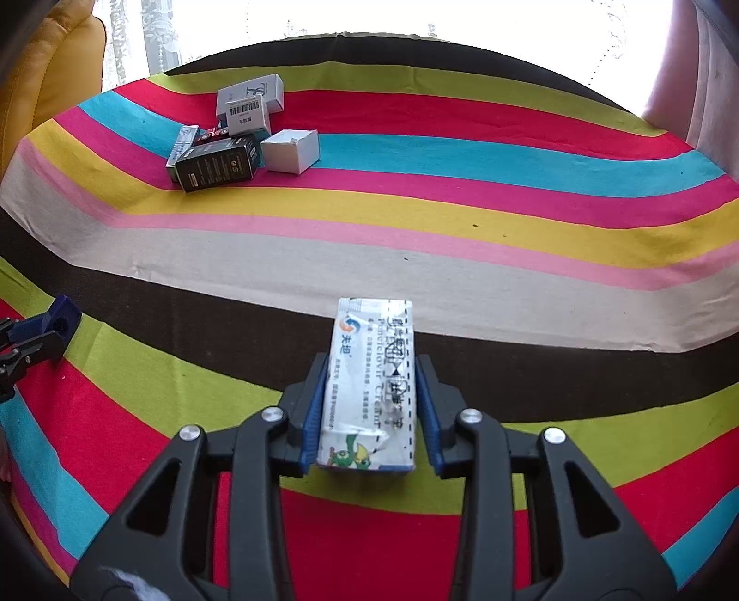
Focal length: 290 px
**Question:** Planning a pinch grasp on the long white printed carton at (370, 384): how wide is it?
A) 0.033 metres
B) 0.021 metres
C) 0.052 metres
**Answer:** A)

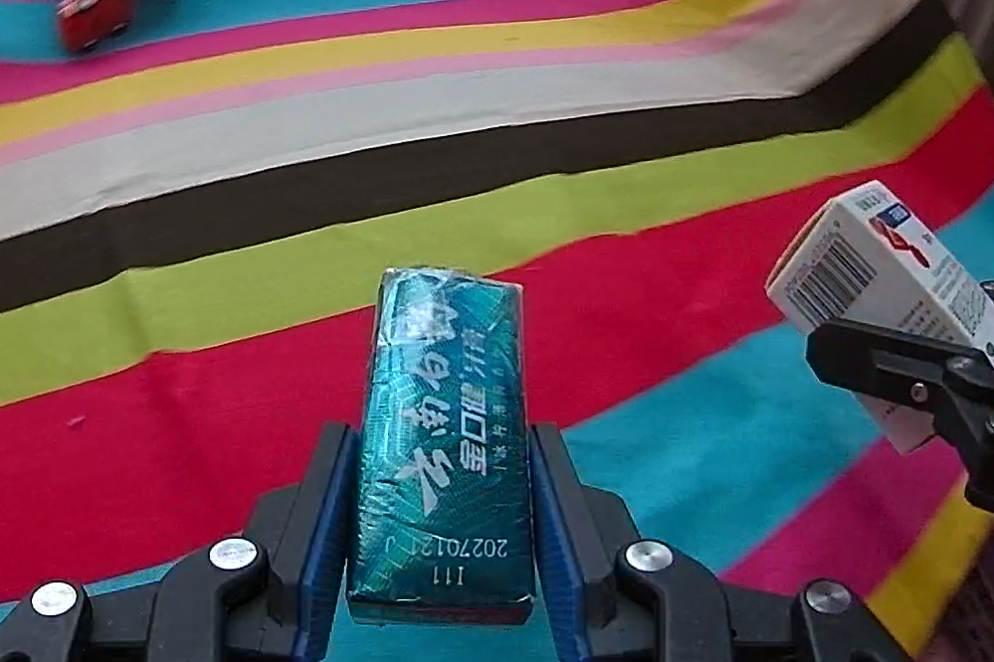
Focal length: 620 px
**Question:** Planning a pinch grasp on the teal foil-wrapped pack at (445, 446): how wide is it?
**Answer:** 0.030 metres

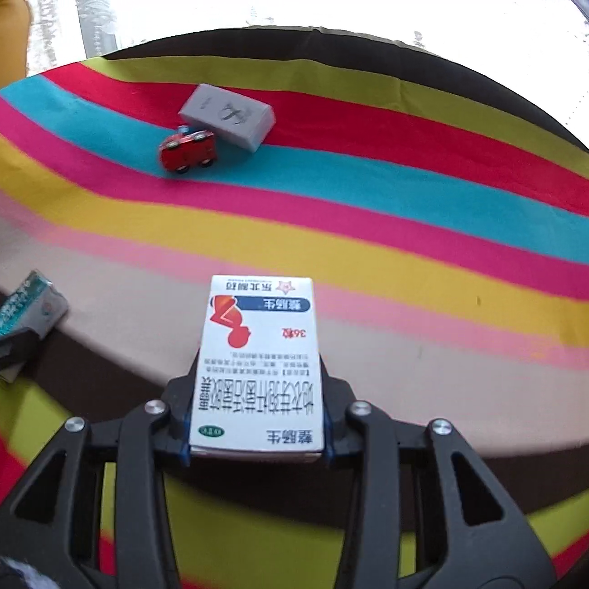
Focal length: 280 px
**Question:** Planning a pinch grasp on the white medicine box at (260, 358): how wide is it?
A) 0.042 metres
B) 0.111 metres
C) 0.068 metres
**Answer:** A)

